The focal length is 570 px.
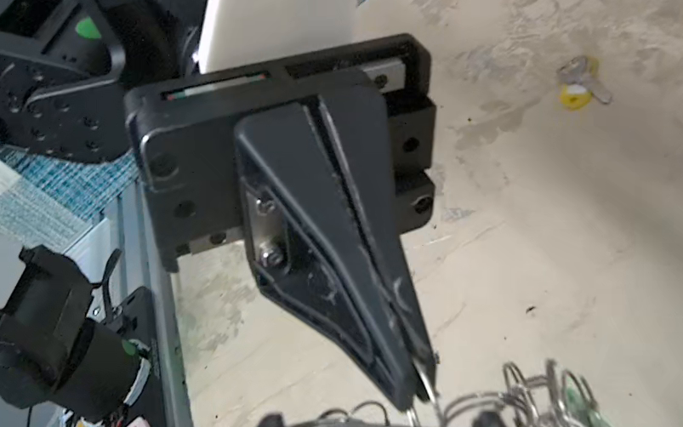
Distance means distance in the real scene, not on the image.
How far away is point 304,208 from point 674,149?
11.33 inches

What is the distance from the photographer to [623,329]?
12.18 inches

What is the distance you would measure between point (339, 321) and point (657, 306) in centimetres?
21.8

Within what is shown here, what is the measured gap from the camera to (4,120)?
260 millimetres

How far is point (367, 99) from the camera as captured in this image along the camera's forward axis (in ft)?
0.56

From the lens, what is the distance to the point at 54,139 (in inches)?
10.30

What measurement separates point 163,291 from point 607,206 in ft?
1.40

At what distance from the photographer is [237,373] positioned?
47.1 cm

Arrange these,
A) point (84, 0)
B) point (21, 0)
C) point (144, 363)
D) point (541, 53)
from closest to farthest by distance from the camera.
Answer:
point (84, 0), point (21, 0), point (541, 53), point (144, 363)

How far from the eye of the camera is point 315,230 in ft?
0.50

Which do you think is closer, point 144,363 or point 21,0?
point 21,0

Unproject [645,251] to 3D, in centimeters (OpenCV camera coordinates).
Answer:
(17.3, 1.9, 32.2)

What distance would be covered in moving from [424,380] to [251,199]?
7.2 cm

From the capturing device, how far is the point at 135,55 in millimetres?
242

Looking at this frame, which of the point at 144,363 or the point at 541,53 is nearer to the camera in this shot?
the point at 541,53

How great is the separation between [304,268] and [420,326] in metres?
0.05

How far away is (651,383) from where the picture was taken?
289mm

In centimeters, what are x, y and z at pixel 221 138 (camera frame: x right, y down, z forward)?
(-3.4, -2.1, 16.7)

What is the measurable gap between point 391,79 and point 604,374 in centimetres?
20.2

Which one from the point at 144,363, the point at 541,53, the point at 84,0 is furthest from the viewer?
the point at 144,363

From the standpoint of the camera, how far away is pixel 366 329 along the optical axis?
0.15m

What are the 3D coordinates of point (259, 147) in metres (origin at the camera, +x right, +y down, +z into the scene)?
(-0.022, -0.018, 0.159)
